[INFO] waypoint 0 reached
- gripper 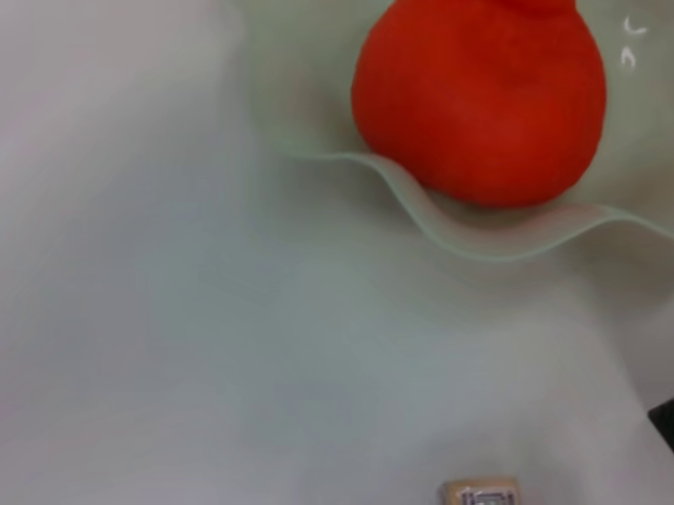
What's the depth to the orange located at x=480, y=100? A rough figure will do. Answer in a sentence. The orange located at x=480, y=100 lies at roughly 19 cm from the camera.
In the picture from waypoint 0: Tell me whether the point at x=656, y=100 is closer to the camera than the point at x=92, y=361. No.
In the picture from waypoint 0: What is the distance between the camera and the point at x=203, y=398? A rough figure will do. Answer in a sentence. Along the camera's viewing axis, the point at x=203, y=398 is 21 cm out.
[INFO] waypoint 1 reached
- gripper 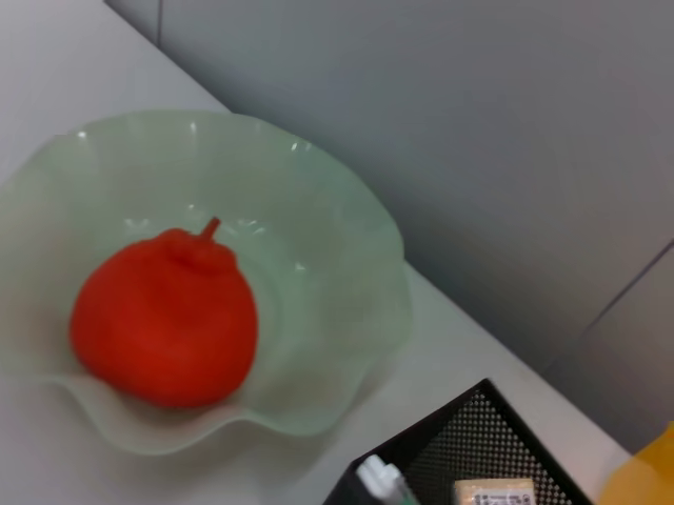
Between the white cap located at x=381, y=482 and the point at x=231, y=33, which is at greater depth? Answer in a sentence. Of the two, the white cap located at x=381, y=482 and the point at x=231, y=33, the farther is the point at x=231, y=33.
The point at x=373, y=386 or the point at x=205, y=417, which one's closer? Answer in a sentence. Between the point at x=205, y=417 and the point at x=373, y=386, the one more in the foreground is the point at x=205, y=417.
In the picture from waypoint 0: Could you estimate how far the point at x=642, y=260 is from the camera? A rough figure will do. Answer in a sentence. From the lens, the point at x=642, y=260 is about 24 cm away.
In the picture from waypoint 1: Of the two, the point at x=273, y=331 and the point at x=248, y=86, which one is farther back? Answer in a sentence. Comparing the point at x=248, y=86 and the point at x=273, y=331, the more distant object is the point at x=248, y=86.
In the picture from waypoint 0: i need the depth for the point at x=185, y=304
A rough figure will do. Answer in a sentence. Looking through the camera, the point at x=185, y=304 is about 23 cm away.
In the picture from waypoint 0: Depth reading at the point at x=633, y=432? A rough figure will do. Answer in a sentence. From where the picture was taken, the point at x=633, y=432 is about 21 cm away.
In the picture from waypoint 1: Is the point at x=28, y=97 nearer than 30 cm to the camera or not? No.
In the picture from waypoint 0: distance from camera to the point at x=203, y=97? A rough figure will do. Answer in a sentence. Along the camera's viewing axis, the point at x=203, y=97 is 27 cm out.
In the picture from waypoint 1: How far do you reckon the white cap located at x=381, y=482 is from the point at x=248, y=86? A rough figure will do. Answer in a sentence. The estimated distance from the point at x=248, y=86 to the white cap located at x=381, y=482 is 36 cm.
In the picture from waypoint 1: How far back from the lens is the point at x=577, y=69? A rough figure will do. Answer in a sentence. From the lens, the point at x=577, y=69 is about 33 cm away.
